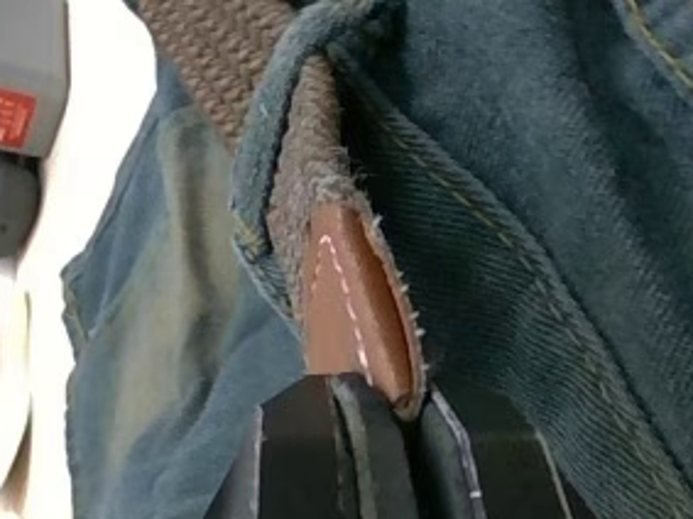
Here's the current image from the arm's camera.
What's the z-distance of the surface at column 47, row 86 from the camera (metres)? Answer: Close to 0.646 m.
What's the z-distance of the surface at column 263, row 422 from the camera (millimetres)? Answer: 75 mm.
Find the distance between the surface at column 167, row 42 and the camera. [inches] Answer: I'd estimate 7.9 in.
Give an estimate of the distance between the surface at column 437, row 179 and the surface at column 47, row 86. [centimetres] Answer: approx 56.2 cm
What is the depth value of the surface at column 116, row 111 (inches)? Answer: It's 20.3 in away.
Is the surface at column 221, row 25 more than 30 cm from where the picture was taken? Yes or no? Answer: No
